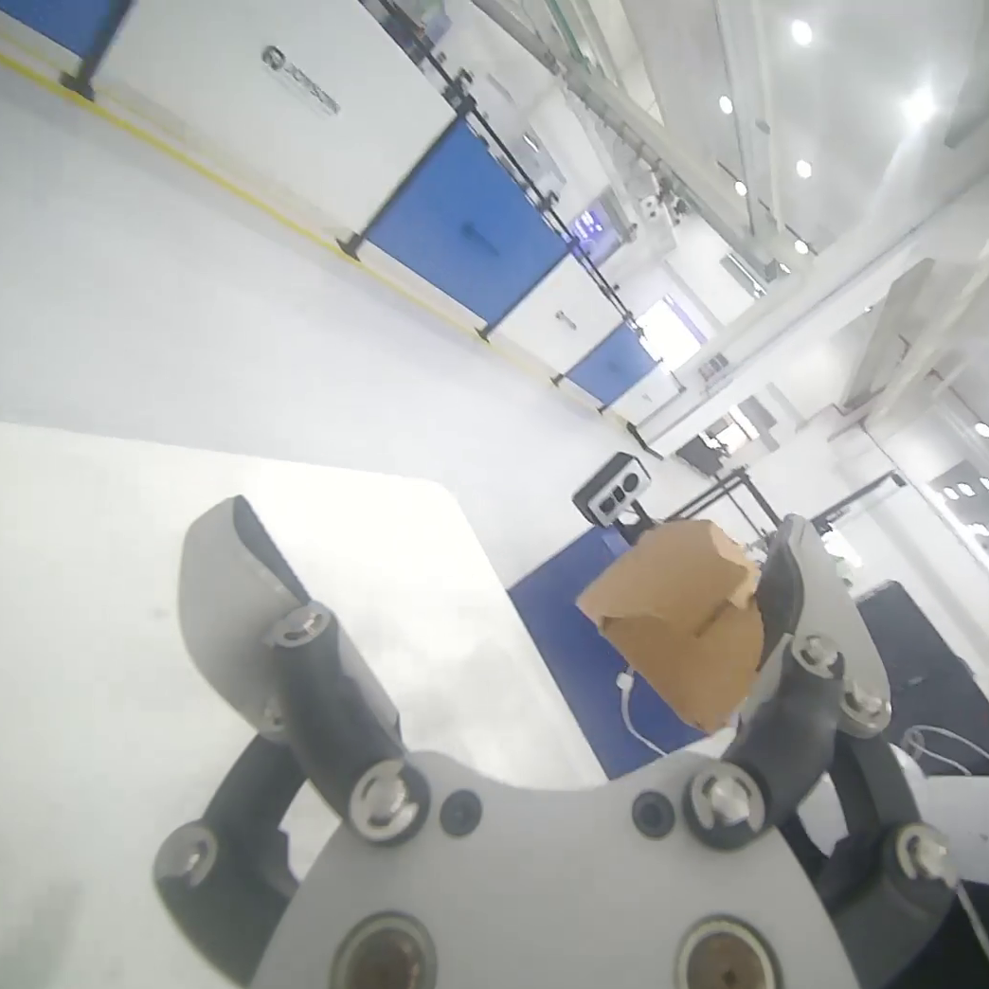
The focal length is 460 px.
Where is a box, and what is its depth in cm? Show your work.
Pixel: (677, 609)
Edges: (638, 673), (751, 562)
Size in pixels = sqrt((751 - 638)^2 + (673 - 562)^2) = 158 px
Actual size: about 7.9 cm
Depth = focal length * actual size / size in pixels = 460 * 7.9 / 158 = 23.0 cm
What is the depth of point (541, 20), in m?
4.805
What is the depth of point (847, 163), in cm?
449.9
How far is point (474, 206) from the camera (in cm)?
307.3
